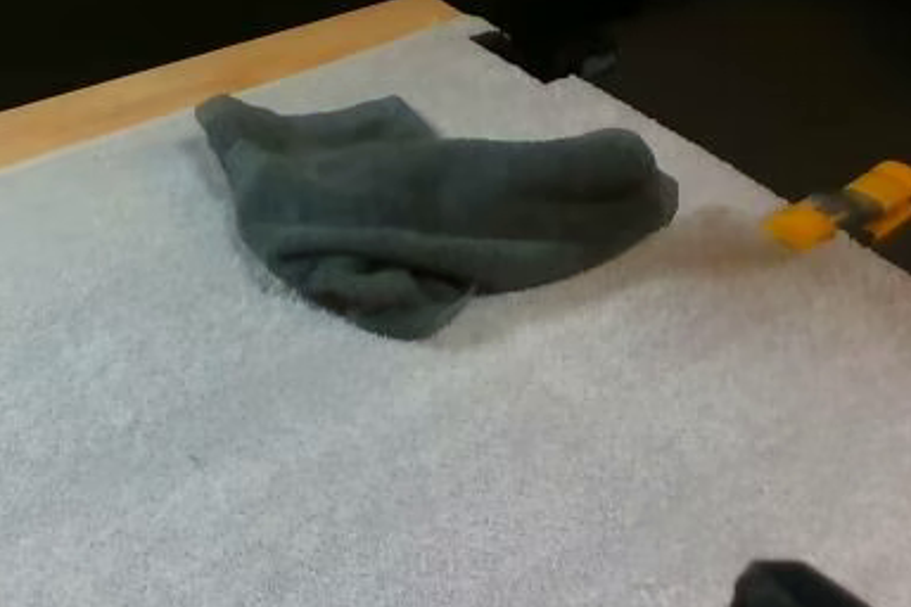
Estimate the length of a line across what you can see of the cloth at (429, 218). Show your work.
Physical size: about 20.5 cm
Edges: (238, 218), (670, 218)
Apparent size = 670 - 238 = 432 px
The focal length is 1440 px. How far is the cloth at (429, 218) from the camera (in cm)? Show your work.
Depth = focal length * physical size / apparent size = 1440 * 20.5 / 432 = 68.3 cm
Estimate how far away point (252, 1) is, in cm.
116.5
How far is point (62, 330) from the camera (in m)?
0.62
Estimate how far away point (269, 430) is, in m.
0.58
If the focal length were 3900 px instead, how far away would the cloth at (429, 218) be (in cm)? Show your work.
Depth = focal length * physical size / apparent size = 3900 * 20.5 / 432 = 185.1 cm
